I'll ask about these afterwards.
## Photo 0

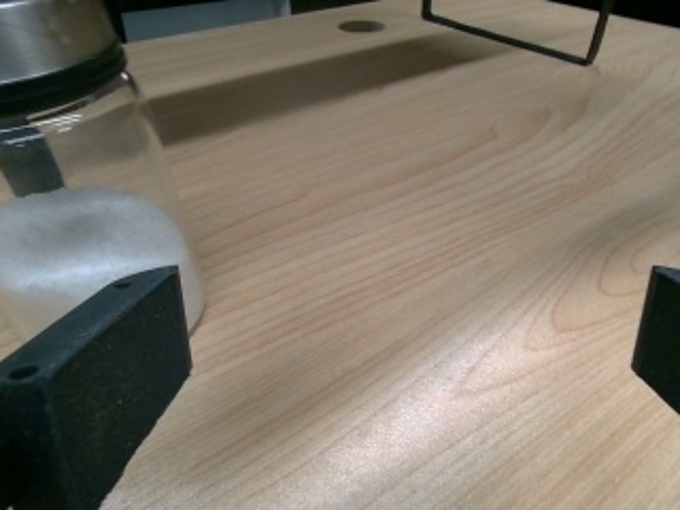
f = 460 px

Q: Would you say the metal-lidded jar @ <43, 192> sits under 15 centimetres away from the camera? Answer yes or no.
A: yes
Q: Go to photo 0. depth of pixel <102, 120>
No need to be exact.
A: 7 centimetres
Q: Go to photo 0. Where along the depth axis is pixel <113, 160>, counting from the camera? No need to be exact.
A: 8 centimetres
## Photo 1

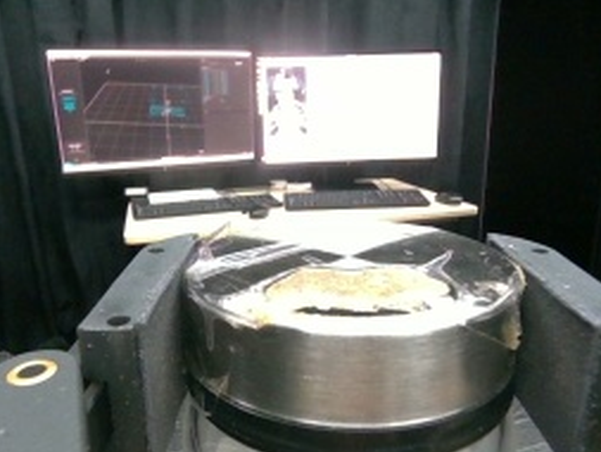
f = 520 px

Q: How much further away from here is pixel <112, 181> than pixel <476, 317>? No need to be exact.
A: 167 centimetres
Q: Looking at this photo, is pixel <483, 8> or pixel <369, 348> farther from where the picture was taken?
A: pixel <483, 8>
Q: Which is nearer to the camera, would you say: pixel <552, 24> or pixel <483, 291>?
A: pixel <483, 291>
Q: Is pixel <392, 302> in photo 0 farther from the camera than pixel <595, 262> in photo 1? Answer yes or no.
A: no
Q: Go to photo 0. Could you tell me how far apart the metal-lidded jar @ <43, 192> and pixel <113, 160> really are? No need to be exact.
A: 1 centimetre
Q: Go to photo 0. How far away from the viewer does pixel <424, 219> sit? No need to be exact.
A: 14 centimetres
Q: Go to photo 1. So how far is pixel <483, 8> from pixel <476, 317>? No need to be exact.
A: 217 centimetres
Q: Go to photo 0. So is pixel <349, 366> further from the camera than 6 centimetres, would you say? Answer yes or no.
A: yes
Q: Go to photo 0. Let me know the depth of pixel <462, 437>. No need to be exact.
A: 9 centimetres
